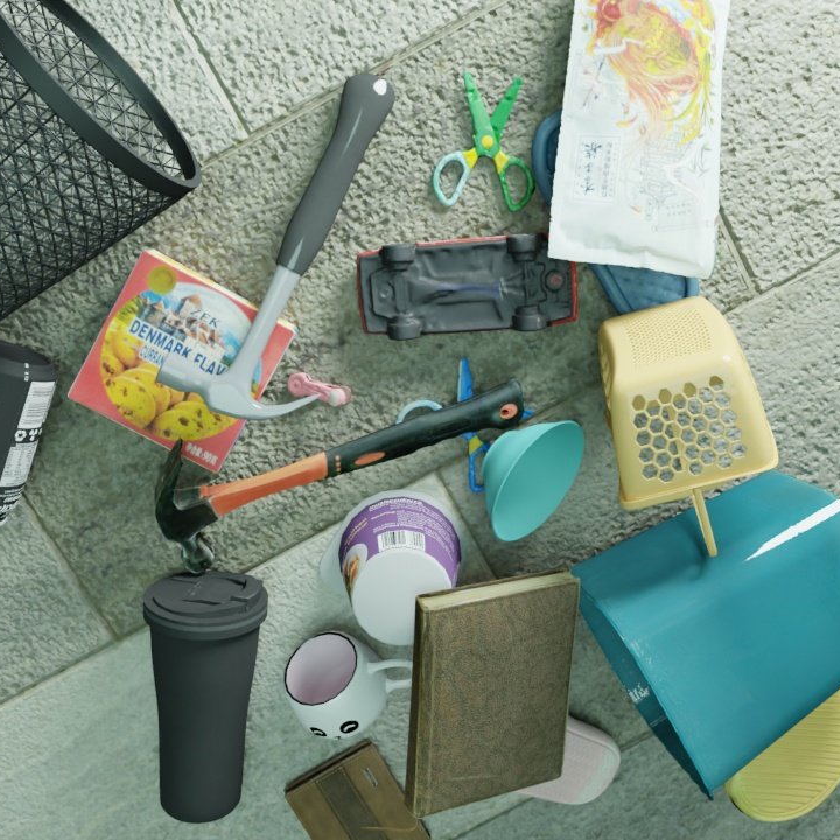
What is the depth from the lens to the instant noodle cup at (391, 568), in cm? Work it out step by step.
Edge pixels: (447, 510), (360, 626)
True size parallel to the image plane ≈ 12.6 cm
Apparent size = √((447 − 360)² + (626 − 510)²) = 145 px
Focal length ≈ 1070 px
Depth = focal length × true size ÷ apparent size = 1070 × 12.6 ÷ 145 = 93.0 cm
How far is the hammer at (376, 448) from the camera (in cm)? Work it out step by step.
Edge pixels: (169, 540), (514, 380)
True size parallel to the image plane ≈ 33.0 cm
Apparent size = √((514 − 169)² + (540 − 380)²) = 380 px
Depth = focal length × true size ÷ apparent size = 1070 × 33.0 ÷ 380 = 92.9 cm
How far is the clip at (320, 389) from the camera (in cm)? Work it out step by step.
Edge pixels: (286, 381), (352, 397)
True size parallel to the image plane ≈ 6.0 cm
Apparent size = √((352 − 286)² + (397 − 381)²) = 68 px
Depth = focal length × true size ÷ apparent size = 1070 × 6.0 ÷ 68 = 94.4 cm
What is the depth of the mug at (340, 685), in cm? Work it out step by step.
Edge pixels: (283, 682), (410, 682)
True size parallel to the image plane ≈ 11.4 cm
Apparent size = 410 − 283 = 127 px
Depth = focal length × true size ÷ apparent size = 1070 × 11.4 ÷ 127 = 96.0 cm
